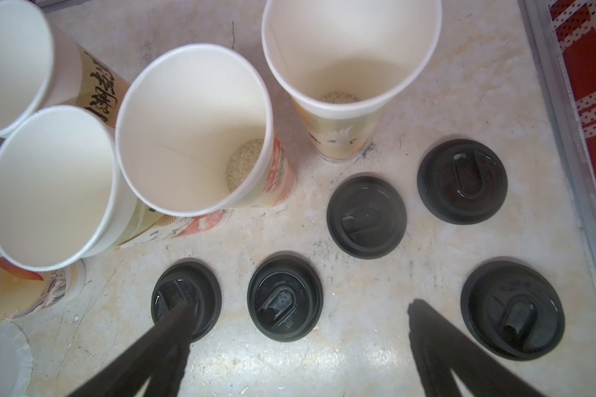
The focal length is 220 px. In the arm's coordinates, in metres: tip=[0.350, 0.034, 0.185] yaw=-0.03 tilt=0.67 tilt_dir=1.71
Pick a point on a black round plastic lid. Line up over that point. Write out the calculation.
Black round plastic lid: pixel (284, 290)
Where the gripper would land: (319, 270)
Error right in the image ≈ -0.038 m
Error up in the image ≈ -0.019 m
Image right, in the arm's axes = (cos(yaw), sin(yaw)) = (cos(-0.03), sin(-0.03)) = (1.000, -0.030)
Image up, in the arm's axes = (-sin(yaw), cos(yaw)) = (0.030, 1.000)
Move = error right × image right + error up × image up = -0.038 × (1.000, -0.030) + (-0.019) × (0.030, 1.000) = (-0.039, -0.018) m
Target = tip + move = (0.350, 0.034) + (-0.039, -0.018) = (0.311, 0.016) m
Length of the move = √((-0.039)² + (-0.018)²) = 0.043 m
Lined up before moving (within 0.02 m)? 0.043 ≥ 0.02, so no
